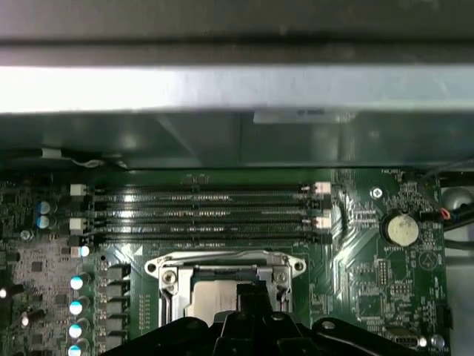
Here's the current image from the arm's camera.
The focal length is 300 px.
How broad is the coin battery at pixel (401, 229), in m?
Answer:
0.024 metres
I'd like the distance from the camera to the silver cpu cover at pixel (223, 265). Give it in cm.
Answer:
18.3 centimetres
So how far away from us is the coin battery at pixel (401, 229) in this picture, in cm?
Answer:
18.4 centimetres
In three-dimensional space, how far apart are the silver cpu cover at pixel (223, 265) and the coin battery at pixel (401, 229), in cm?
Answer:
11.5 centimetres
